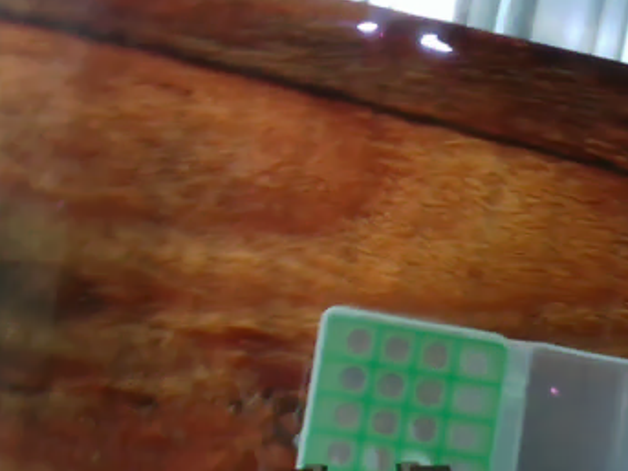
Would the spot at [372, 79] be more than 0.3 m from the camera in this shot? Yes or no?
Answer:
Yes.
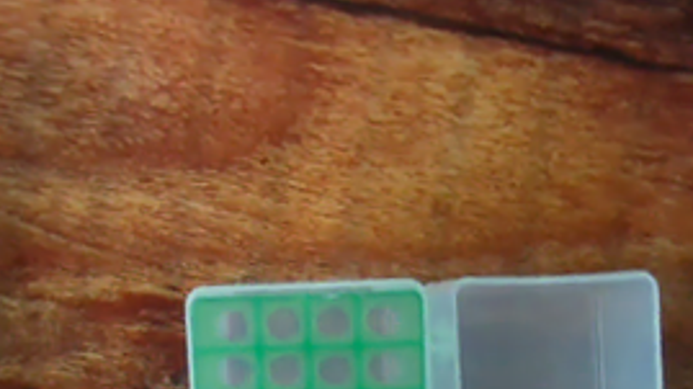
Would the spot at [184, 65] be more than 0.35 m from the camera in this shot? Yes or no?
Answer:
Yes.
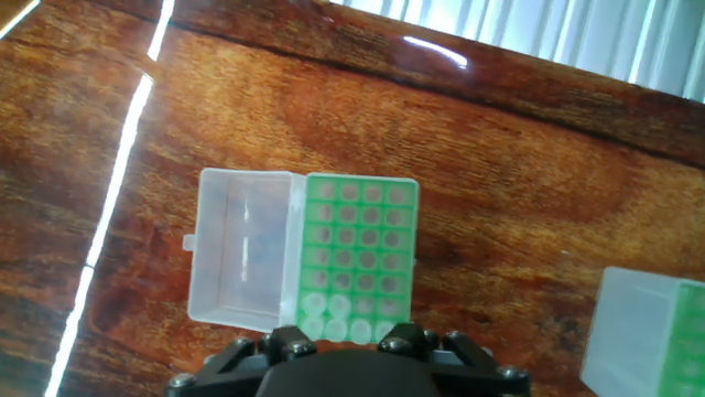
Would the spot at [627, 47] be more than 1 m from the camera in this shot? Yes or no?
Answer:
No.
